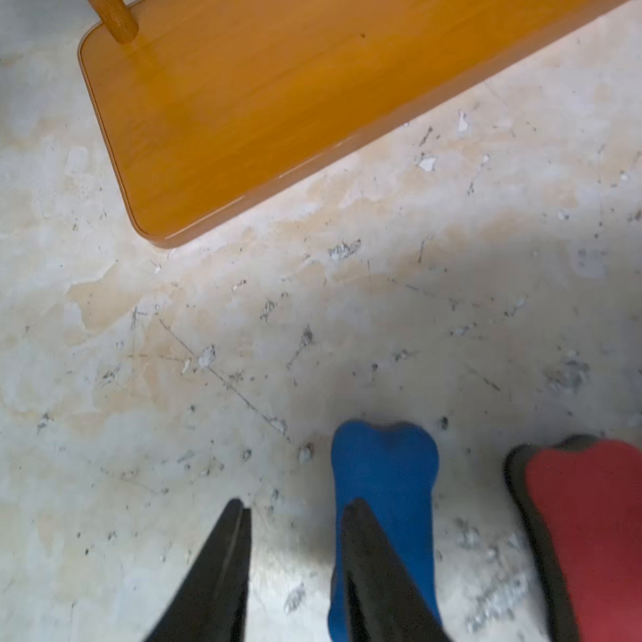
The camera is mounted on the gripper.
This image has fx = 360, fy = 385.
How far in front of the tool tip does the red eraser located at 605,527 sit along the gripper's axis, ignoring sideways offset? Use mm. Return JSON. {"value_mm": 9}
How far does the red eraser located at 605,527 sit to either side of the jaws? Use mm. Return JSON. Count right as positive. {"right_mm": 98}
